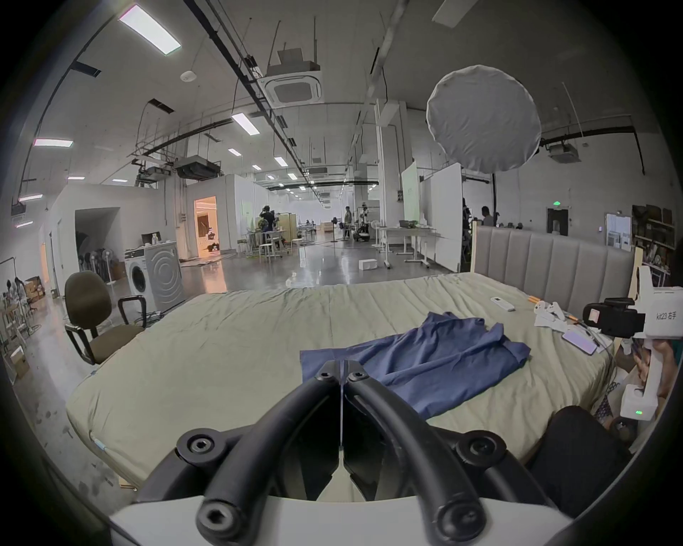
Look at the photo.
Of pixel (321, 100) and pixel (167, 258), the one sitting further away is pixel (321, 100).
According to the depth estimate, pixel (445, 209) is 3.08 m from the camera.
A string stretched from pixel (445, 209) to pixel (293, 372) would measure 3.50 m.
